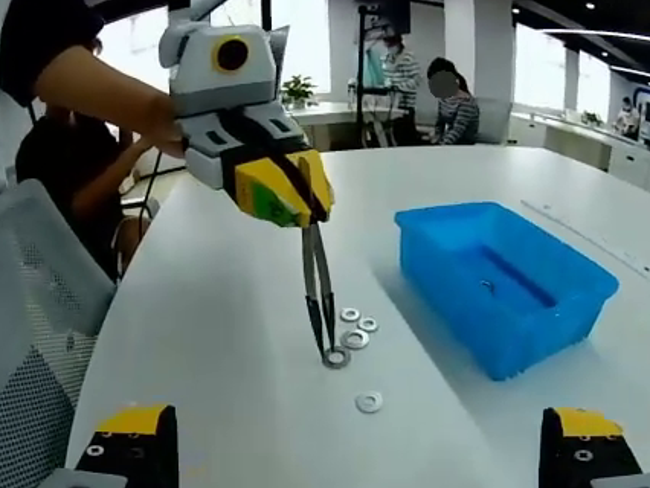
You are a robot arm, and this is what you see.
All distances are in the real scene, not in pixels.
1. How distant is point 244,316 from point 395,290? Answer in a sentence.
Point 395,290 and point 244,316 sit about 5.1in from each other.
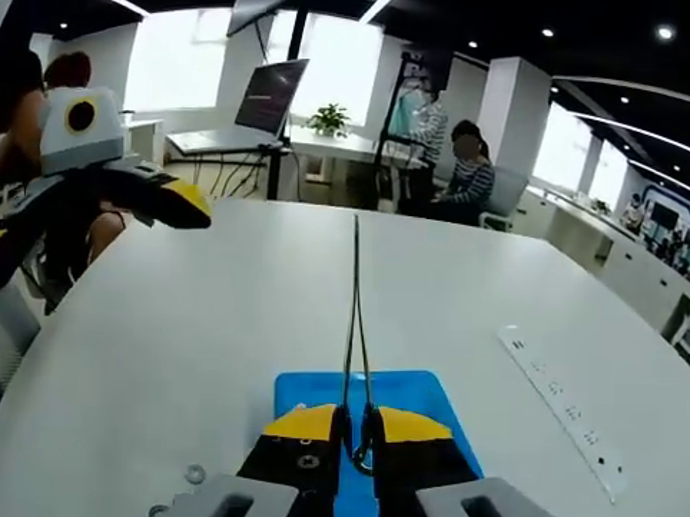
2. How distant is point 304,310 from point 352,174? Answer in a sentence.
Point 352,174 and point 304,310 sit about 100.7in from each other.
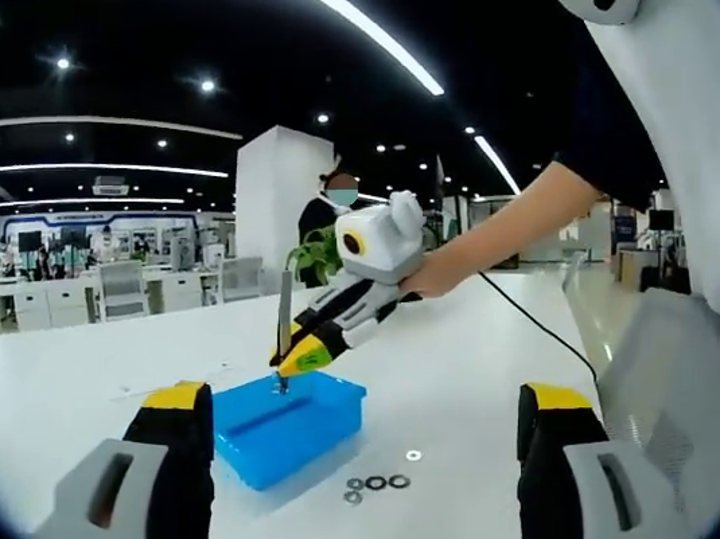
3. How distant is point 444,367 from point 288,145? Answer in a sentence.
Point 288,145 and point 444,367 sit about 141.6in from each other.
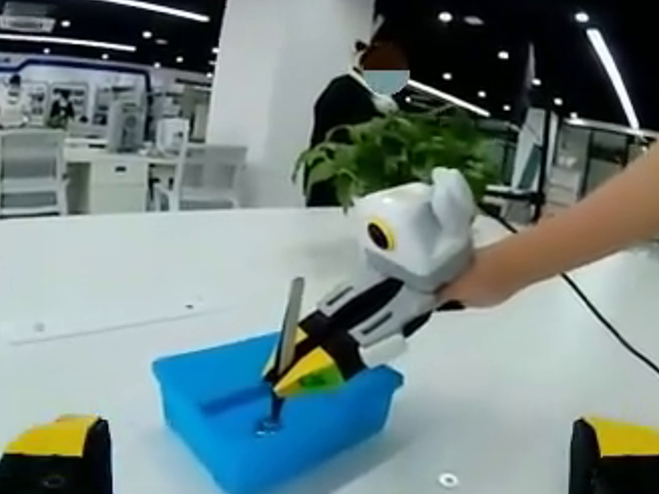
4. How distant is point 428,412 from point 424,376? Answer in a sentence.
Point 424,376 and point 428,412 sit about 2.8in from each other.
